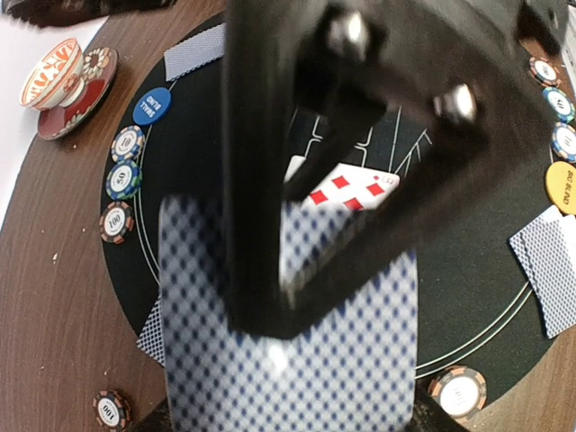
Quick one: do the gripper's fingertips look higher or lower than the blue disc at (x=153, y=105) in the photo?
lower
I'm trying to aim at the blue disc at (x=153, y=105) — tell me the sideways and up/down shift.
15.3 cm to the left, 8.6 cm up
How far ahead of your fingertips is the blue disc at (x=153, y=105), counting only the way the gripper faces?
about 24.0 cm
